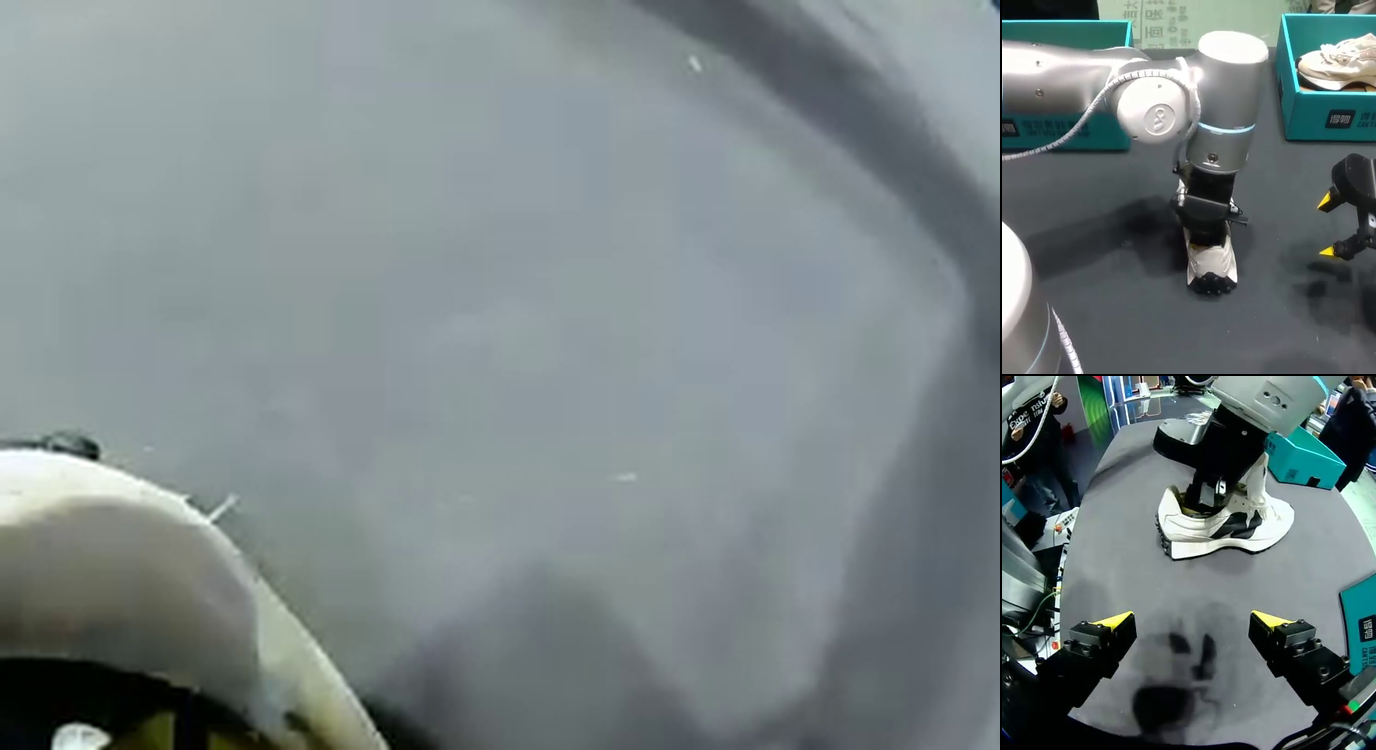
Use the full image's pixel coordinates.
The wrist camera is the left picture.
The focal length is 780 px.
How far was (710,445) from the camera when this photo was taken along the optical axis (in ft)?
0.744

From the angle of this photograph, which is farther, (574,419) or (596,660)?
(574,419)

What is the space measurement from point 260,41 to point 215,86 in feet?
0.089

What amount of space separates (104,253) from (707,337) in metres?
0.179

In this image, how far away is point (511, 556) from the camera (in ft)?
0.619

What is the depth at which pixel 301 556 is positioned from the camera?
6.63 inches

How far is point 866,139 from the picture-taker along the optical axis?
348 mm

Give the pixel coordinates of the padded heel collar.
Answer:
(5, 603)

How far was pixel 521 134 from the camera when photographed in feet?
0.830

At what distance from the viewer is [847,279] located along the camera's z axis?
0.289m

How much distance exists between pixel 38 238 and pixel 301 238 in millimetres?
71

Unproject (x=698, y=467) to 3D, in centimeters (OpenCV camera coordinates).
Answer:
(5.9, 2.5, 22.2)

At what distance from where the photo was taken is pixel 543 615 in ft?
0.609

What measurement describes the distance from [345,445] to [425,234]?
0.069 metres

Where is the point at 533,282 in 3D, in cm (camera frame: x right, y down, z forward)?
(1.0, -2.6, 22.6)

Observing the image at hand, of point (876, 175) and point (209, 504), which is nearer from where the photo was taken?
point (209, 504)

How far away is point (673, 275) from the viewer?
250 mm

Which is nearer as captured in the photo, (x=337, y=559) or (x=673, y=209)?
(x=337, y=559)
